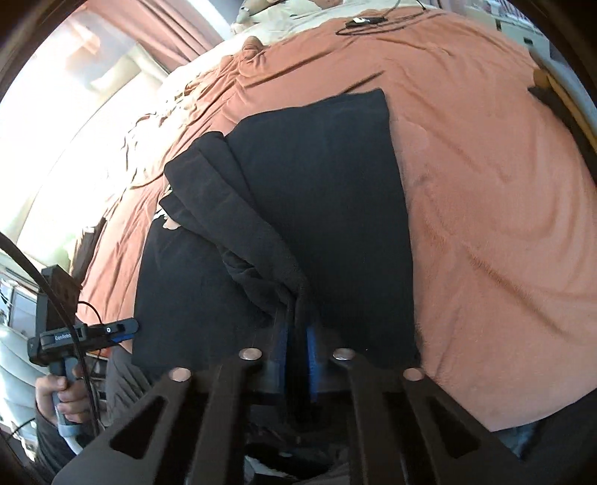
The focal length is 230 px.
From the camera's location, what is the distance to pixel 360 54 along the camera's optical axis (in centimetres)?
29.9

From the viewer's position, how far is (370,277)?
5.32 inches

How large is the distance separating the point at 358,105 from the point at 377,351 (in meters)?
0.242

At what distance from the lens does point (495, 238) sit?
11.6 centimetres

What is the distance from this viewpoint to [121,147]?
0.701 metres

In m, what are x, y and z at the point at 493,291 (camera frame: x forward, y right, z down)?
(0.106, 0.118, 0.023)

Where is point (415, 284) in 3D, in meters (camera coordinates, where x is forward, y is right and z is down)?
(0.130, 0.071, 0.018)

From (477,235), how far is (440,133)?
0.347 ft

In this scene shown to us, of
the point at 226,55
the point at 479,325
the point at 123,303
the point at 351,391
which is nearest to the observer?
the point at 351,391

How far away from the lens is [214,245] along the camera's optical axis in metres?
0.195

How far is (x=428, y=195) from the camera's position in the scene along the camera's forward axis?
14.9 centimetres

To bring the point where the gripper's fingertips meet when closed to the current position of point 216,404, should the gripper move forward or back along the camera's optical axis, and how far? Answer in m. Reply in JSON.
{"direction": "back", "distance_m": 0.078}

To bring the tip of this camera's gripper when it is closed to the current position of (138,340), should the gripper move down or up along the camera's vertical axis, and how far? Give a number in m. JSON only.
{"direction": "down", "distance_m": 0.055}

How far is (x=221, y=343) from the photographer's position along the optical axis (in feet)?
0.504

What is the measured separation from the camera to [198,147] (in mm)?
272

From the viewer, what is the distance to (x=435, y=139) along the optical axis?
16.6 centimetres

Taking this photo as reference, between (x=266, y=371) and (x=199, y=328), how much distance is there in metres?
0.121

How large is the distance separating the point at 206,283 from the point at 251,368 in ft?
0.420

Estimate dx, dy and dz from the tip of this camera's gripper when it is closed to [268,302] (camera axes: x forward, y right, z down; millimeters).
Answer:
(6, -17, -9)

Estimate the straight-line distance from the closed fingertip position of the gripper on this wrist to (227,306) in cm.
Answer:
6.2

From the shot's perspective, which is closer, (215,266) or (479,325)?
(479,325)

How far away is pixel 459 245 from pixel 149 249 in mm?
305

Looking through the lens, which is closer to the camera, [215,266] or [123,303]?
[215,266]

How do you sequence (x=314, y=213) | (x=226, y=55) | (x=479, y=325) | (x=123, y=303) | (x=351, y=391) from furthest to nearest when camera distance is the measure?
(x=226, y=55) > (x=123, y=303) > (x=314, y=213) > (x=479, y=325) > (x=351, y=391)

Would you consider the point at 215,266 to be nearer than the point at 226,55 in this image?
Yes

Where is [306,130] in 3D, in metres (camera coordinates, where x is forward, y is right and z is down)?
(0.227, 0.010, -0.130)

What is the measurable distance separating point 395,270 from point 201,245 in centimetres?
16.3
